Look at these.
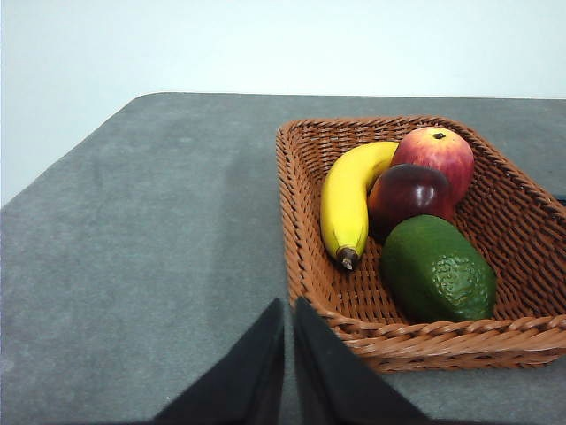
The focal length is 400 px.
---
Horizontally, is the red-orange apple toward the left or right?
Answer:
Right
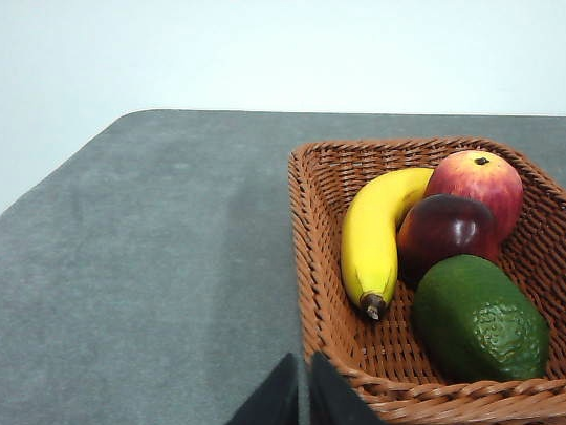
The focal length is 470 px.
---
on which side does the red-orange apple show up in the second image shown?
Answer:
Right
